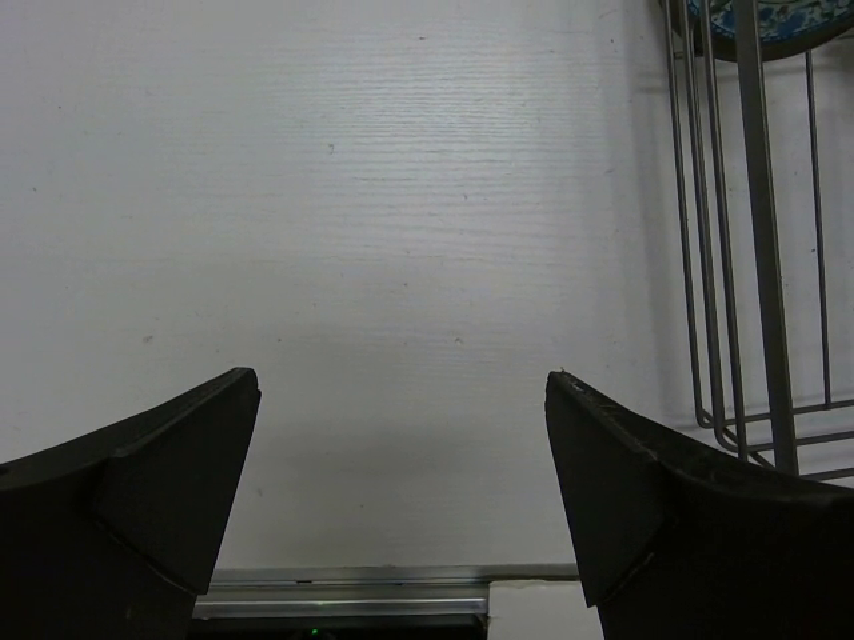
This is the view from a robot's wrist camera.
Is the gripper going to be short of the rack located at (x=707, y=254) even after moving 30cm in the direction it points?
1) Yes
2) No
2
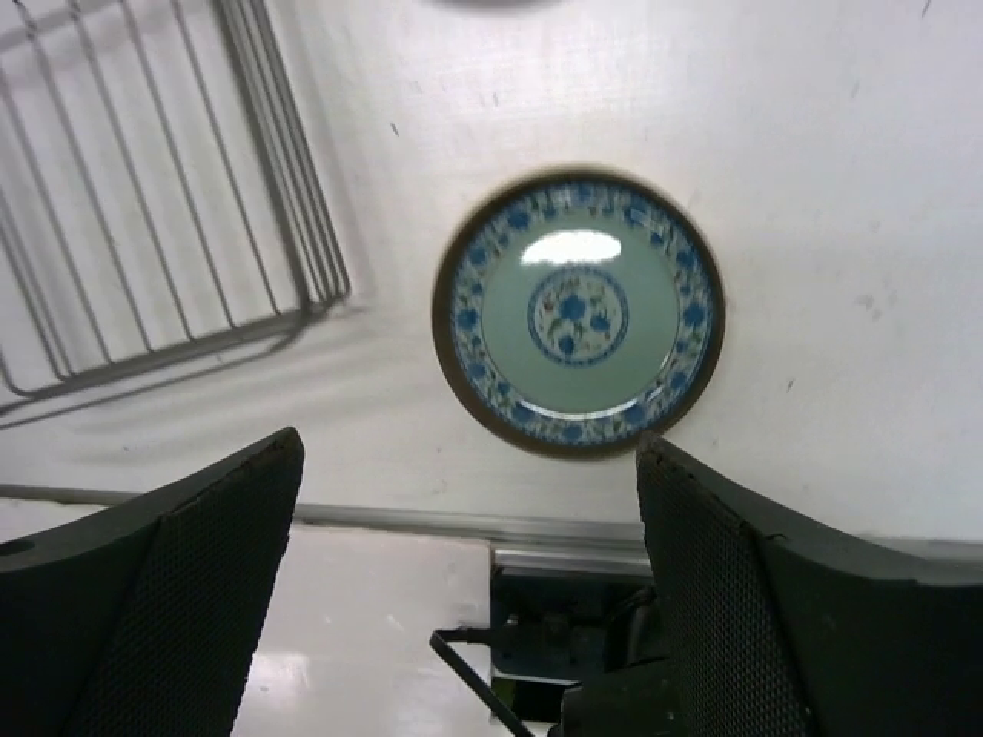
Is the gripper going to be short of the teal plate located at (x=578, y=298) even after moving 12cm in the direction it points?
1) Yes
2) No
1
